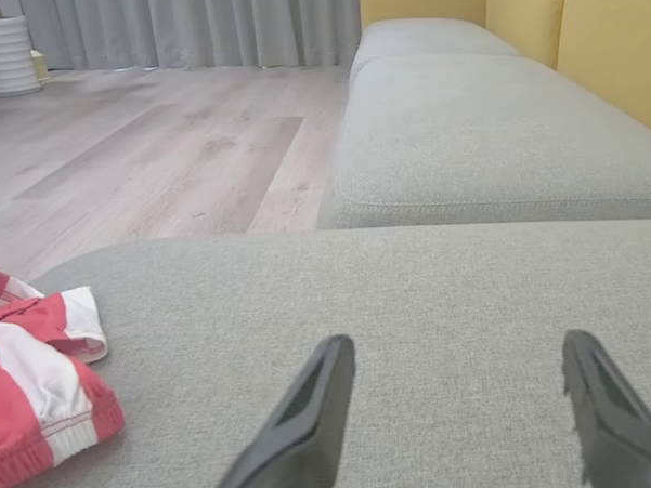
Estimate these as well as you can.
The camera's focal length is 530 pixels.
Question: What is the depth value of the point at column 193, row 99, in centimeters? Roughly is fine.
Answer: 295 cm

Question: What's the distance from my viewpoint to the point at column 344, row 153, in centimeters? Roughly is fine.
Answer: 82 cm

Question: What depth would a depth sensor at the camera report for the point at column 113, row 430, in centimeters? Roughly is fine.
Answer: 28 cm

Question: Depth to the point at column 489, row 331, please. [centimeters] Roughly is fine.
Answer: 32 cm

Question: distance from camera to the point at column 264, row 259, in centimeters? Roughly is fine.
Answer: 46 cm

